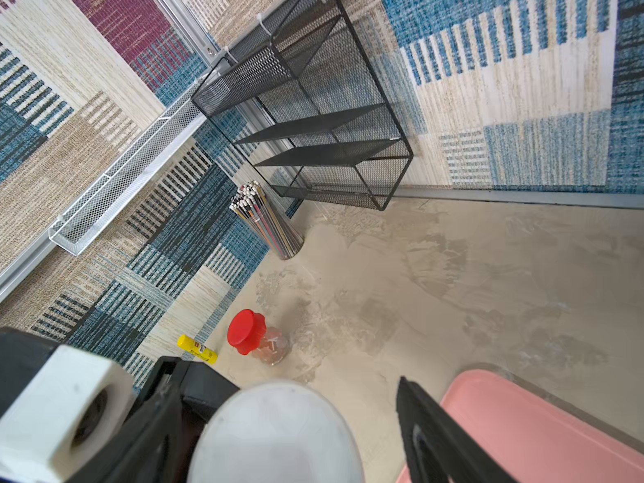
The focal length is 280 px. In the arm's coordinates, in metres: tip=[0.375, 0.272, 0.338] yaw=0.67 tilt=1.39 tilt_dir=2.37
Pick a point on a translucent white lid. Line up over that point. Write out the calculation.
Translucent white lid: at (275, 439)
Spot straight below the gripper: (292, 401)
Gap right in the image: about -0.004 m
Gap up in the image: about -0.011 m
Image right, in the arm's axes = (cos(yaw), sin(yaw)) = (cos(0.67), sin(0.67)) = (0.784, 0.621)
Image up, in the arm's axes = (-sin(yaw), cos(yaw)) = (-0.621, 0.784)
Move = gap right * image right + gap up * image up = -0.004 * (0.784, 0.621) + (-0.011) * (-0.621, 0.784) = (0.004, -0.011) m
Goal = tip + move = (0.375, 0.272) + (0.004, -0.011) = (0.379, 0.261) m
Distance to move = sqrt(0.004^2 + (-0.011)^2) = 0.012 m
Lined up already (within 0.02 m)? 0.012 < 0.02, so yes
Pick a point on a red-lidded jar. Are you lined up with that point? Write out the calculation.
Red-lidded jar: at (246, 333)
Spot straight below the gripper: (292, 401)
Gap right in the image: about -0.241 m
Gap up in the image: about 0.232 m
Image right, in the arm's axes = (cos(yaw), sin(yaw)) = (cos(0.67), sin(0.67)) = (0.784, 0.621)
Image up, in the arm's axes = (-sin(yaw), cos(yaw)) = (-0.621, 0.784)
Move = gap right * image right + gap up * image up = -0.241 * (0.784, 0.621) + 0.232 * (-0.621, 0.784) = (-0.333, 0.032) m
Goal = tip + move = (0.375, 0.272) + (-0.333, 0.032) = (0.042, 0.304) m
Distance to move = sqrt((-0.333)^2 + 0.032^2) = 0.335 m
Lined up (within 0.02 m)? 0.335 >= 0.02, so no
